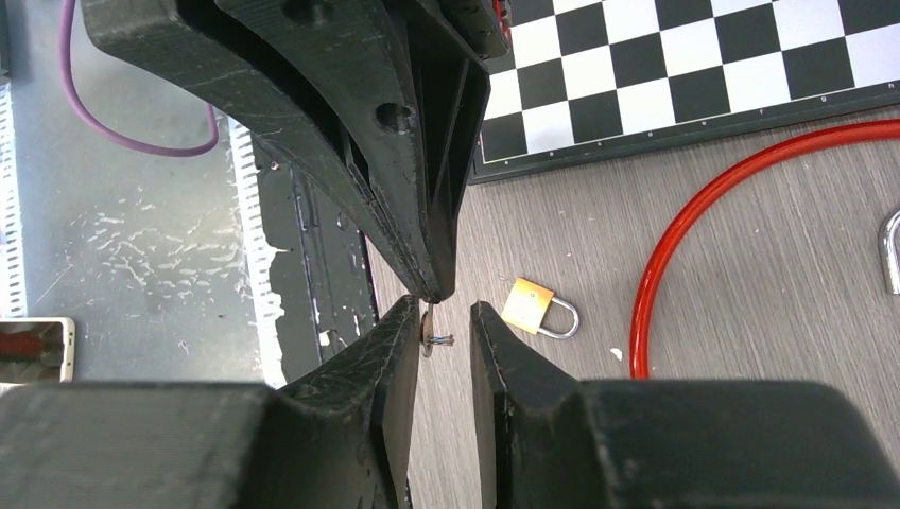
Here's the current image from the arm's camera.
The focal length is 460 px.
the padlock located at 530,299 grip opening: 4 centimetres
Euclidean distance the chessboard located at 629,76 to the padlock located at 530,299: 18 centimetres
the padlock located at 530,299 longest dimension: 6 centimetres
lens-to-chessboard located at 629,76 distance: 34 centimetres
